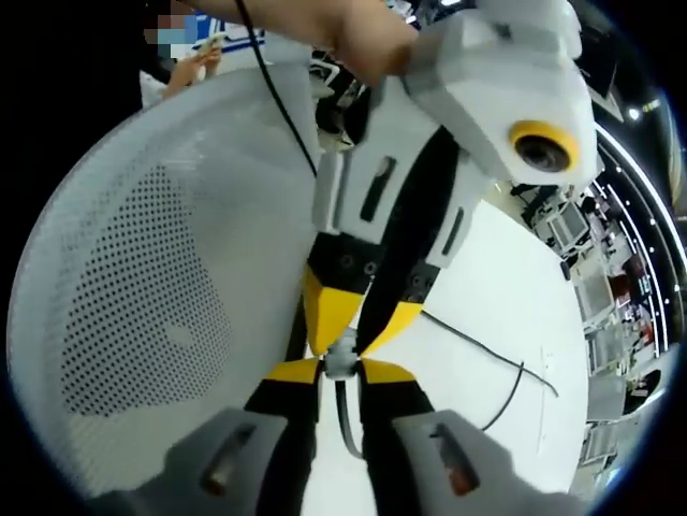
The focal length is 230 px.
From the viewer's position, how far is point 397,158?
74 millimetres

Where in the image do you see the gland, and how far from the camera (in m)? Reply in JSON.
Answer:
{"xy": [340, 359], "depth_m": 0.106}

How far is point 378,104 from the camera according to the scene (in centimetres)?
6.5

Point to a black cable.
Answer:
(346, 425)

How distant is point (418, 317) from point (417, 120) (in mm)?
286

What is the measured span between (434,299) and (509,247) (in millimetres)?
379

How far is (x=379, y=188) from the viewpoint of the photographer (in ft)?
0.259

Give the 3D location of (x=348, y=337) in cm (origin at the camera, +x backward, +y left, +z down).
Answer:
(-11.4, -0.3, 4.0)

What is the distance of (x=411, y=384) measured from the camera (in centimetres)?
7.9

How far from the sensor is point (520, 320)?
1.248ft

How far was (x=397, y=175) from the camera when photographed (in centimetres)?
7.7

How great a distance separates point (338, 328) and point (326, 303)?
0.64 inches

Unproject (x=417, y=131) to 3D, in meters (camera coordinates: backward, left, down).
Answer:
(-0.072, -0.028, -0.048)

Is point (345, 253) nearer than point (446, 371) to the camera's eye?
Yes

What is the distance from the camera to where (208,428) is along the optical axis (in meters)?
0.045

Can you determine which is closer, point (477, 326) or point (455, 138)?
point (455, 138)

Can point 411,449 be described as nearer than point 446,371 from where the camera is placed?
Yes

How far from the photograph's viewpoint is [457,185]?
0.309 ft

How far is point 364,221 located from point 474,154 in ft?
0.204
